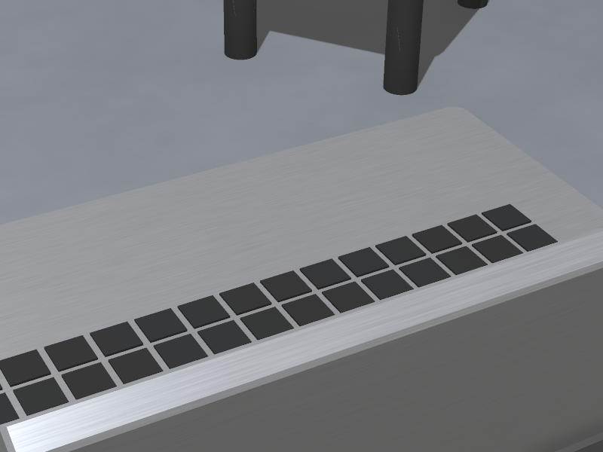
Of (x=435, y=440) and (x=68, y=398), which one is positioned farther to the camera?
(x=68, y=398)

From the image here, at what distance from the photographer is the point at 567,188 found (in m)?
0.620

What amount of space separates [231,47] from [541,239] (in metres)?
0.250

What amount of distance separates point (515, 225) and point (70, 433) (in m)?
0.401

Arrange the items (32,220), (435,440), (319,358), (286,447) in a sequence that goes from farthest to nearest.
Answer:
(32,220)
(435,440)
(286,447)
(319,358)

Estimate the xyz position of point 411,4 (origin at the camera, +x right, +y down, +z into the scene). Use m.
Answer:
(0.058, -0.117, 0.694)

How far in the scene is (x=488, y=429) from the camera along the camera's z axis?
37.0 cm

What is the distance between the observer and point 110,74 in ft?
2.420

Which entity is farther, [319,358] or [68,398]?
[68,398]

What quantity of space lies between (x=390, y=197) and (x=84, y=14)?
0.285 meters

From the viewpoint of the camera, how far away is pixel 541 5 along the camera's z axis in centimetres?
82.7

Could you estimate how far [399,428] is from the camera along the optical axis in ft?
1.032

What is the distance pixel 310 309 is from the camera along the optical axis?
535mm

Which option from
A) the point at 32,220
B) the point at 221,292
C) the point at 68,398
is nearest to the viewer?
the point at 68,398

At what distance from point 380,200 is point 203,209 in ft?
0.267

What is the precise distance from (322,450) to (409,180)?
1.104ft

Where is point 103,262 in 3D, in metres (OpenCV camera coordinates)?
(-0.085, 0.016, 0.563)

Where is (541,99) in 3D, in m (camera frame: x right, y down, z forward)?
(0.132, -0.069, 0.721)

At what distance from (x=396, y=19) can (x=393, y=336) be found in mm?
479

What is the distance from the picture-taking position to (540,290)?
0.835 feet

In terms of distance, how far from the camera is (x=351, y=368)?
0.803 ft

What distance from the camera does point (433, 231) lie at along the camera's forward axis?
23.05 inches
